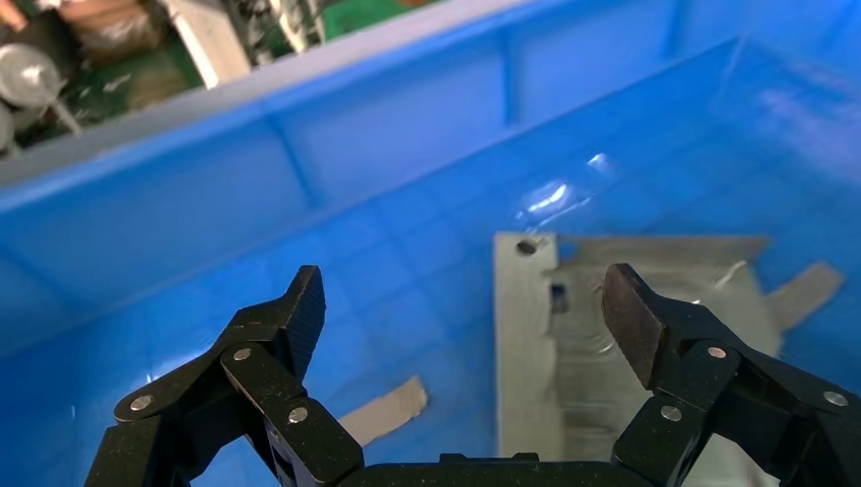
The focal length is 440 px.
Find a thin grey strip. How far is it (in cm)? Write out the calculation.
Location: (381, 410)
Endpoints: (377, 397), (396, 429)
Apparent size = √((396 - 377)² + (429 - 397)²) = 37 px
Actual size ≈ 1.8 cm
Depth = focal length · actual size / apparent size = 440 · 1.8 / 37 = 21.4 cm
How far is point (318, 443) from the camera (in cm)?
8.0
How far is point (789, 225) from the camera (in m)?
0.252
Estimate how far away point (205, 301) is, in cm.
26.7
